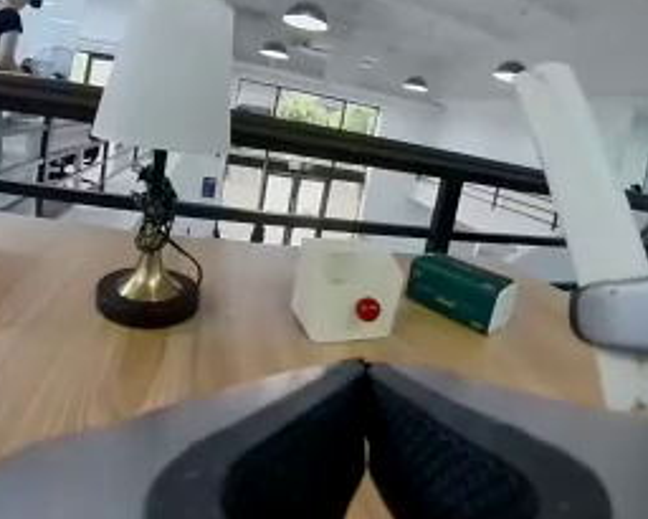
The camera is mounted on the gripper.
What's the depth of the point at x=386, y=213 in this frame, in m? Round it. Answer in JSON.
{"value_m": 5.9}
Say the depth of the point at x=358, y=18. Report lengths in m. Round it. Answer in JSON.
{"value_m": 5.1}
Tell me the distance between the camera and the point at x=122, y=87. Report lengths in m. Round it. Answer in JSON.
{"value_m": 0.3}
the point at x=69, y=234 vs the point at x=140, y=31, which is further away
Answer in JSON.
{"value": "point at x=69, y=234"}
